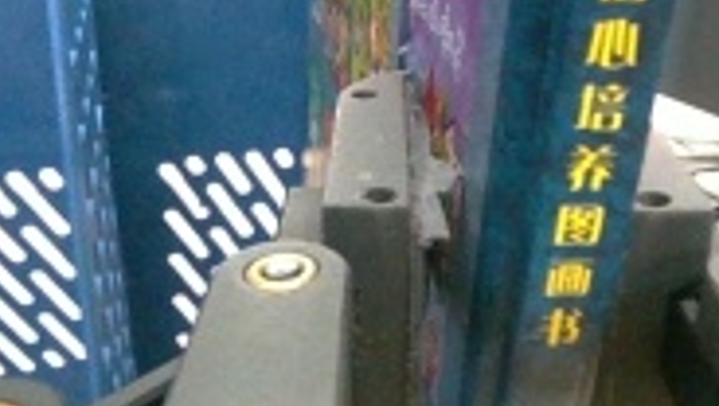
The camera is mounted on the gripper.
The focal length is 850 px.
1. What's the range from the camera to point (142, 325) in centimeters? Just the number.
33.5
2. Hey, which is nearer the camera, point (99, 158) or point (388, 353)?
point (388, 353)
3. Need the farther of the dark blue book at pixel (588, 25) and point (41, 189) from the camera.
point (41, 189)
